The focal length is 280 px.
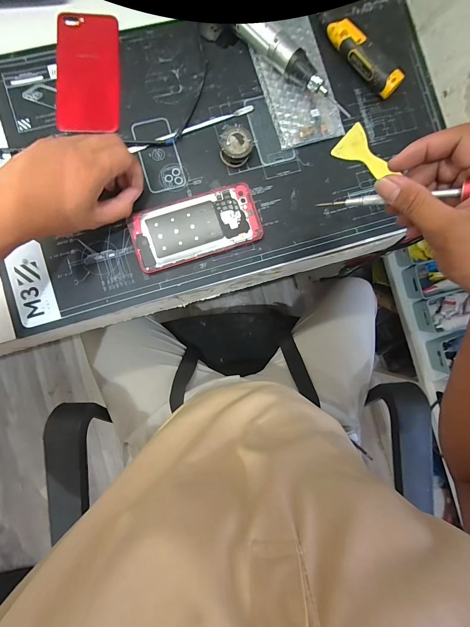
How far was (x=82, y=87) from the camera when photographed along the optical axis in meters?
0.343

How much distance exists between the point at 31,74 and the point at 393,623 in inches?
22.60

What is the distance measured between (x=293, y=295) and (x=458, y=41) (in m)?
0.849

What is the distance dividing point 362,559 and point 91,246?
373 millimetres

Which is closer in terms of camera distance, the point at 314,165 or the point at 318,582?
the point at 318,582

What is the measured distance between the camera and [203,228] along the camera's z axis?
34.0 centimetres

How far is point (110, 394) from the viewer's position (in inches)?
19.98

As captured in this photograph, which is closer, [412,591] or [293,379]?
[412,591]

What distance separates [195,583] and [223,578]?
1.5 centimetres

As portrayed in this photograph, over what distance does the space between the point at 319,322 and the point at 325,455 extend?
12.62 inches

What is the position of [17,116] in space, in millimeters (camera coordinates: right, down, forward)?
(-257, -234, 334)

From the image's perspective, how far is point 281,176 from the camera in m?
0.360

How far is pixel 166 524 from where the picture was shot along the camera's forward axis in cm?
18.6

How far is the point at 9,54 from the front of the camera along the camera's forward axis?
33.5 cm

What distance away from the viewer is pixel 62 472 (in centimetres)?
41.4

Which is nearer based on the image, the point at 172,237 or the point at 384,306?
the point at 172,237

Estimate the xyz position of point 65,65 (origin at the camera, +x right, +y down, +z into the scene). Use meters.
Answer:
(-0.205, -0.300, 0.340)

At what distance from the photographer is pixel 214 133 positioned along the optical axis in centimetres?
35.3

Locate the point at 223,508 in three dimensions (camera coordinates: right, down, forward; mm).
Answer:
(-8, 137, 197)

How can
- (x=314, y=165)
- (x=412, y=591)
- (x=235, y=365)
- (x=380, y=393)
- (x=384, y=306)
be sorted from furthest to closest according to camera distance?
(x=384, y=306) → (x=235, y=365) → (x=380, y=393) → (x=314, y=165) → (x=412, y=591)

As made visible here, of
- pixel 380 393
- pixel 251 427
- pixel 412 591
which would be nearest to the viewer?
pixel 412 591

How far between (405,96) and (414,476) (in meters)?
0.546

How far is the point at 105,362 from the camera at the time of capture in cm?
50.8
